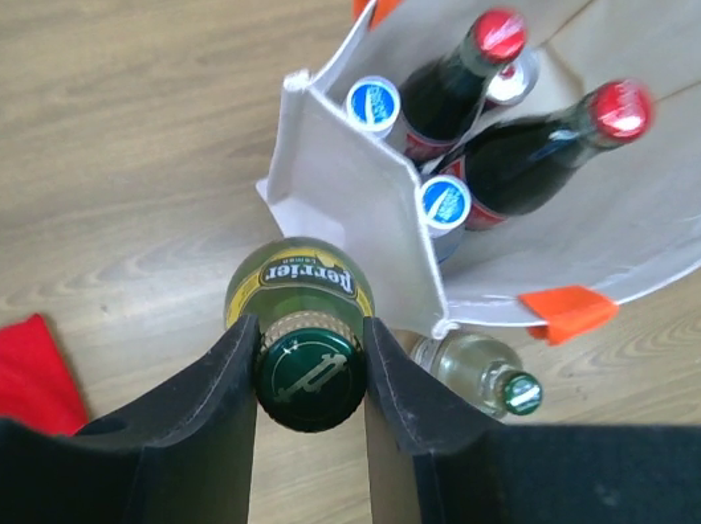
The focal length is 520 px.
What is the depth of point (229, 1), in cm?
48.9
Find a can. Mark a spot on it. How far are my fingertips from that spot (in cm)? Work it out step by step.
Where the fingertips would meet: at (313, 325), depth: about 14.9 cm
Can: at (373, 105), depth: about 28.2 cm
Forward = object depth - fingertip depth = 28.2 - 14.9 = 13.3 cm
Right of the fingertips: about 2.6 cm
Down from the fingertips: about -10.3 cm
Total distance = sqrt(forward^2 + right^2 + down^2) = sqrt(13.3^2 + 2.6^2 + (-10.3)^2) = 17.0 cm
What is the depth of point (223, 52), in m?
0.485
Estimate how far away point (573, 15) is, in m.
0.455
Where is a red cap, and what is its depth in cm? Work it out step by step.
Pixel: (498, 29)
Edge pixels: (499, 8), (499, 62)
Span in the image = 62 - 8 = 54 px
Actual span: about 2.8 cm
Depth = focal length * actual span / span in the image = 520 * 2.8 / 54 = 27.0 cm
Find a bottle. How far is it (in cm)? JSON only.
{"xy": [308, 293], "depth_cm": 15.5}
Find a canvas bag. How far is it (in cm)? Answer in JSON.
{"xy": [657, 9], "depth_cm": 37.9}
